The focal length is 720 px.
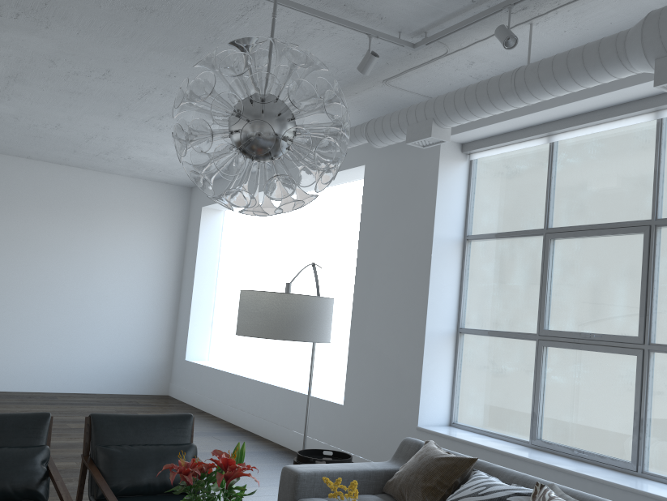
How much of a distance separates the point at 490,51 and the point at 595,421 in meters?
12.9

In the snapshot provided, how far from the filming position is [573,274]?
16.0 m

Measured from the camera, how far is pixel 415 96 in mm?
5823

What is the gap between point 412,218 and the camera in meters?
6.10

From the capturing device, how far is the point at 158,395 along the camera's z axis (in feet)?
36.1

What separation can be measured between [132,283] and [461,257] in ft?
21.1

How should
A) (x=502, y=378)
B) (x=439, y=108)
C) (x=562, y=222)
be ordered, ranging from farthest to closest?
(x=562, y=222) > (x=502, y=378) > (x=439, y=108)

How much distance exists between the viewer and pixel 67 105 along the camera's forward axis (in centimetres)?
720

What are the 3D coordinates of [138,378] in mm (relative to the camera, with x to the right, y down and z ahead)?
(-2921, 1914, 10883)

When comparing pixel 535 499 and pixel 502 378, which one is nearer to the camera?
pixel 535 499

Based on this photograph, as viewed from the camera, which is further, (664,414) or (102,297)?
(664,414)

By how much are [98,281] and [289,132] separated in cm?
926

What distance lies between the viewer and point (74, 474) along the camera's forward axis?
5648 mm

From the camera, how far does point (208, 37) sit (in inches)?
198

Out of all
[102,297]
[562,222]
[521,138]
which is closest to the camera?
[521,138]

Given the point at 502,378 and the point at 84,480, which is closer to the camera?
the point at 84,480

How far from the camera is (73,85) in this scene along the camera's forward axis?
6487 mm

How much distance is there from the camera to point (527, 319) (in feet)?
49.5

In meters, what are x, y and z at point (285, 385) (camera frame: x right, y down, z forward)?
(-0.53, 1.52, 8.08)

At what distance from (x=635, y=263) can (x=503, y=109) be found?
14.1m

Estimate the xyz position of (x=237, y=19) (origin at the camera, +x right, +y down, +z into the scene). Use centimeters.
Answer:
(-61, -148, 464)

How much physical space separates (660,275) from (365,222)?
12.3m

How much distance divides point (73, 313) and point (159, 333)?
1.28 meters
